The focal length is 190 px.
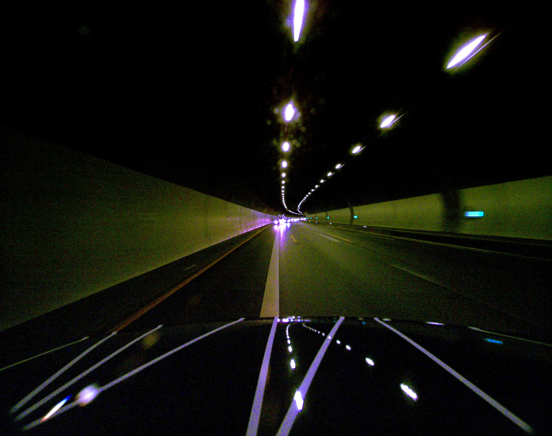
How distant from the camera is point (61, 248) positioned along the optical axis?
3790 mm

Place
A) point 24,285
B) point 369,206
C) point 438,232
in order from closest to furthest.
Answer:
point 24,285
point 438,232
point 369,206

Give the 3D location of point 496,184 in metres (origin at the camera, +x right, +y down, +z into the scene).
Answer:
(12.29, -1.99, 10.83)

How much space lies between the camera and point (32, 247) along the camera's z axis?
3.35 metres

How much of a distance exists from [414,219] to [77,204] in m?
21.9

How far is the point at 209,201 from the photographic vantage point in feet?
37.5

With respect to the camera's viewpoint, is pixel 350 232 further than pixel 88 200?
Yes

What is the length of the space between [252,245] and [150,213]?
6469mm

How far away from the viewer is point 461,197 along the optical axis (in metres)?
13.3

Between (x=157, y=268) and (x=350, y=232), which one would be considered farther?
(x=350, y=232)

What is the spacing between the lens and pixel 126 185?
525 cm

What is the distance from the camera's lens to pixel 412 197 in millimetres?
17786

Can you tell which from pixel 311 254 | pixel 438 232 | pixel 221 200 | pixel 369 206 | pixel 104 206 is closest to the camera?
pixel 104 206

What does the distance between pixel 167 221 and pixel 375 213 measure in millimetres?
24904

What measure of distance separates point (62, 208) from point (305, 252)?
319 inches

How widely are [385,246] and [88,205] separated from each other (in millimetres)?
12396

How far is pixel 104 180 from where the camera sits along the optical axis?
4.60 meters

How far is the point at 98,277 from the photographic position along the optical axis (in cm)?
440

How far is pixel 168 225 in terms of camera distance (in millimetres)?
7476

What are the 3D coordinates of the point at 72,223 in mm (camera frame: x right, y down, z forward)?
(-4237, 74, 4023)

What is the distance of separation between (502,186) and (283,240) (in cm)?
1312

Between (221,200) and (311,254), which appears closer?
(311,254)

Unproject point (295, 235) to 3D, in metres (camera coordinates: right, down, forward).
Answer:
(1.75, 1.51, 18.62)
